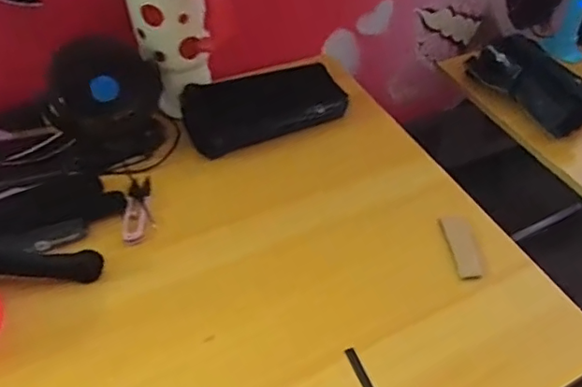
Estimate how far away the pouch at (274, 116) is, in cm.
70.3
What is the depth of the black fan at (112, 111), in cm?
61.9
